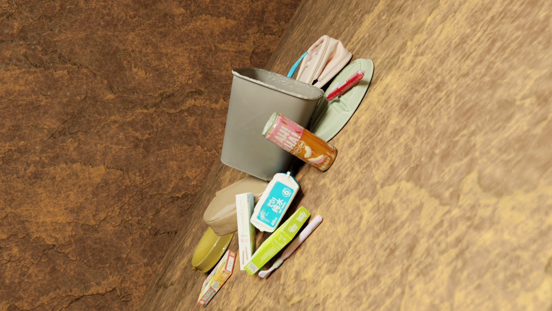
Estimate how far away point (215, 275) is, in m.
1.06
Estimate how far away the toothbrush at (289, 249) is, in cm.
73.1
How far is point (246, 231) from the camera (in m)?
0.84
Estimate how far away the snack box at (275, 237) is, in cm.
76.2
